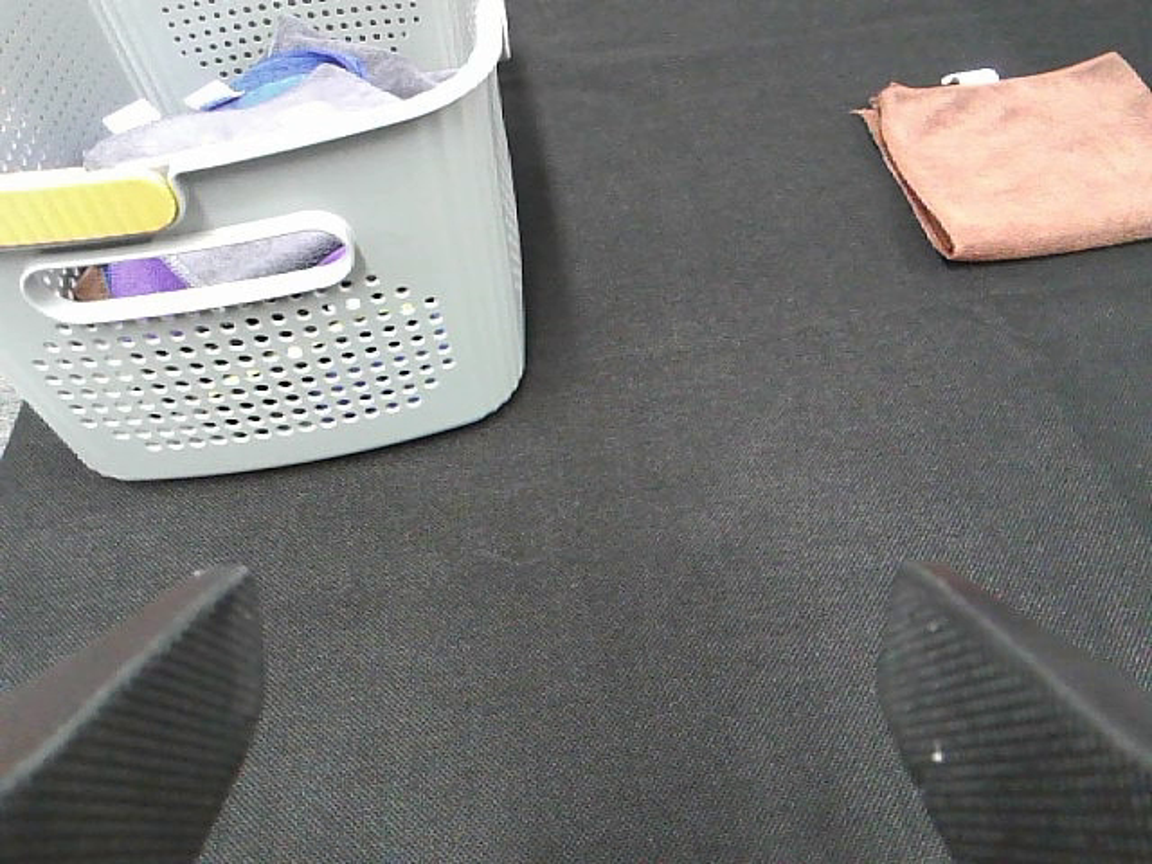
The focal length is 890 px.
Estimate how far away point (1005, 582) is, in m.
0.368
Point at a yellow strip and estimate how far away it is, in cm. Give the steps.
Position in the image: (81, 213)
Edges: (89, 172), (92, 240)
Apparent size = sqrt((92 - 89)**2 + (240 - 172)**2) = 68 px
Physical size ~ 2.2 cm
Distance = focal length * physical size / apparent size = 890 * 2.2 / 68 = 28.8 cm
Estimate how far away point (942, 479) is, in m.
0.401
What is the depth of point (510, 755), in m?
0.340
